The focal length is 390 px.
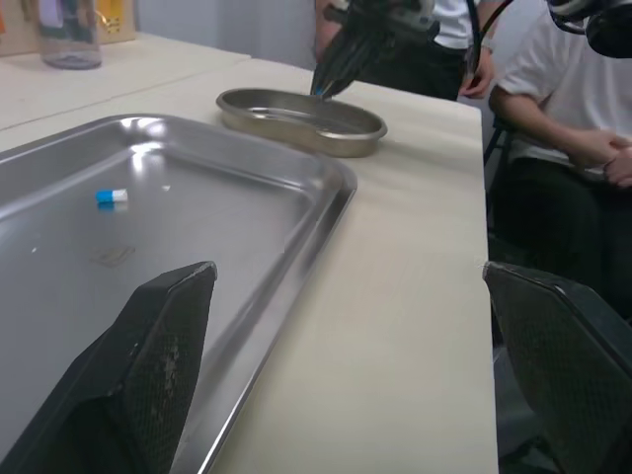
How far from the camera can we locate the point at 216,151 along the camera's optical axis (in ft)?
1.049

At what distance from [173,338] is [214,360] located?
88 mm

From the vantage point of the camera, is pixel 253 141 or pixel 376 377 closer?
pixel 376 377

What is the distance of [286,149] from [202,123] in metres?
0.080

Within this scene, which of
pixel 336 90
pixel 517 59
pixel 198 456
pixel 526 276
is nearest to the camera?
pixel 526 276

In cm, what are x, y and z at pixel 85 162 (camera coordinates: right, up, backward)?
(-17.2, 5.4, -27.8)

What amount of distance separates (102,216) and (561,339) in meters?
0.246

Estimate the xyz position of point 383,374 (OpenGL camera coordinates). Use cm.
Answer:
(2.8, -6.1, -17.0)

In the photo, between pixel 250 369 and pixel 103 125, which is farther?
pixel 103 125

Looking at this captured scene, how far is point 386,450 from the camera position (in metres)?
0.142

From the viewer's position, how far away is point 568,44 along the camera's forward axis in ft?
2.878

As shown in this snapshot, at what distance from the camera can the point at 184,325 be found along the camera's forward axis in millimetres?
77

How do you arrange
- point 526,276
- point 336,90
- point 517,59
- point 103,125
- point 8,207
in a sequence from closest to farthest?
point 526,276 → point 8,207 → point 103,125 → point 336,90 → point 517,59

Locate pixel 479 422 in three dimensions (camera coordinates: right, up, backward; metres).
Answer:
(0.065, -0.076, -0.158)

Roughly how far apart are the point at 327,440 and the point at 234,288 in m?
0.088

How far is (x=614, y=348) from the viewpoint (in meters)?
0.060

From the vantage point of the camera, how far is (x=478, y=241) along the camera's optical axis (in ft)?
0.906

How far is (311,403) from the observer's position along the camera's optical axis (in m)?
0.152

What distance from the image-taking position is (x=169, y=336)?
0.070 m

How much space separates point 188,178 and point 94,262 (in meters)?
0.110

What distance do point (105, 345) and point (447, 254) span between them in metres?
0.228

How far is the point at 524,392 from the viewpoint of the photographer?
84 mm

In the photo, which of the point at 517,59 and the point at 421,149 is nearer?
the point at 421,149
